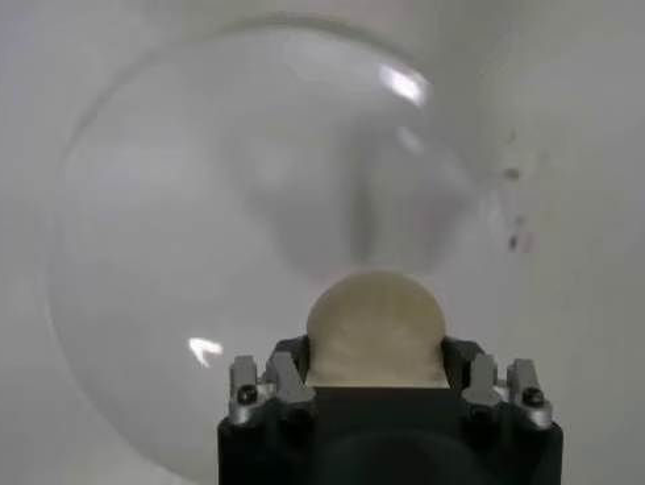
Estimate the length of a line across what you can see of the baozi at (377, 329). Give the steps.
Real span ~ 7.2 cm
Endpoints: (307, 329), (445, 329)
Span in pixels = 445 - 307 = 138 px
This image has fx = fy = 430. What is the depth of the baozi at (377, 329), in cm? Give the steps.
Distance = focal length * real span / span in pixels = 430 * 7.2 / 138 = 22.4 cm
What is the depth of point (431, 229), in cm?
32.7
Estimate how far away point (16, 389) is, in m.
0.287
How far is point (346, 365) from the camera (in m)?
0.209
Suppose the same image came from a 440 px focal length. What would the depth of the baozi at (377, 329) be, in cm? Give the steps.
Distance = focal length * real span / span in pixels = 440 * 7.2 / 138 = 23.0 cm
